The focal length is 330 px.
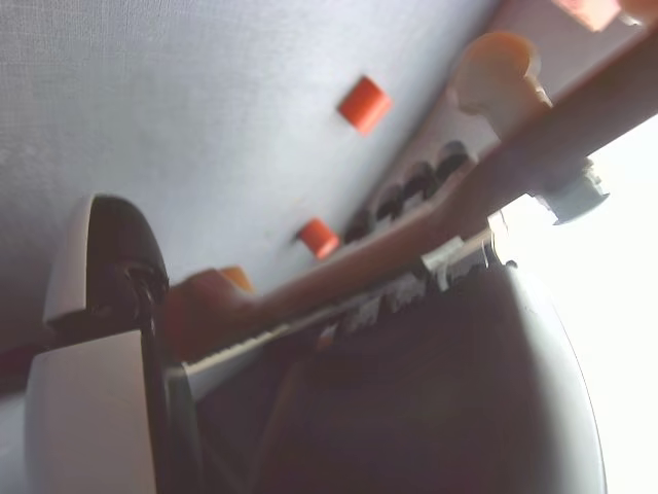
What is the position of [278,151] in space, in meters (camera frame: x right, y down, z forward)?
(-0.044, -0.065, 0.209)

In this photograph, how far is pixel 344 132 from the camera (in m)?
0.25

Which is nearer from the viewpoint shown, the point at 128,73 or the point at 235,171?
the point at 128,73

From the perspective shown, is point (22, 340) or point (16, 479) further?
point (16, 479)

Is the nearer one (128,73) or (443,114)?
(128,73)

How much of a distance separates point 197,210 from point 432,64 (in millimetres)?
217

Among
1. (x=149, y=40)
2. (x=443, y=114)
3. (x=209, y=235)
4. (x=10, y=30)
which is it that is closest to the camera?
(x=10, y=30)

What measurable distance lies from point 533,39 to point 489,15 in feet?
0.14

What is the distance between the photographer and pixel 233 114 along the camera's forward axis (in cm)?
16.1

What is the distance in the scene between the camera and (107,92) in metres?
0.11

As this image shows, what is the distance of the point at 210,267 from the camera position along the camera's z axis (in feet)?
0.83

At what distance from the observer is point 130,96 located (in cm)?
11.8

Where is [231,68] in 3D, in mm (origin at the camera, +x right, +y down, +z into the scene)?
(-49, -79, 141)

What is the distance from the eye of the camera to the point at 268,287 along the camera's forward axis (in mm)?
384

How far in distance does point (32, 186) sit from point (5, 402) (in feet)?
0.54

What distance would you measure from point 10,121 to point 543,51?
35.2cm

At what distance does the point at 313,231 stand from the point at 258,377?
42.4 centimetres

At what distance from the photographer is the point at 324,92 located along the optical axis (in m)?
0.20

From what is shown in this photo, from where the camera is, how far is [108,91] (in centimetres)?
11.1

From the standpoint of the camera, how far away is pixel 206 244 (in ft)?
0.74

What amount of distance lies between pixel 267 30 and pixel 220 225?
12.3 centimetres

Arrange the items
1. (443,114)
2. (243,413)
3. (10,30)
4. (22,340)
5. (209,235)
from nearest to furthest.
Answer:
(10,30)
(22,340)
(209,235)
(443,114)
(243,413)

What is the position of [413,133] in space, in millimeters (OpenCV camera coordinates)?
(69, -130, 352)
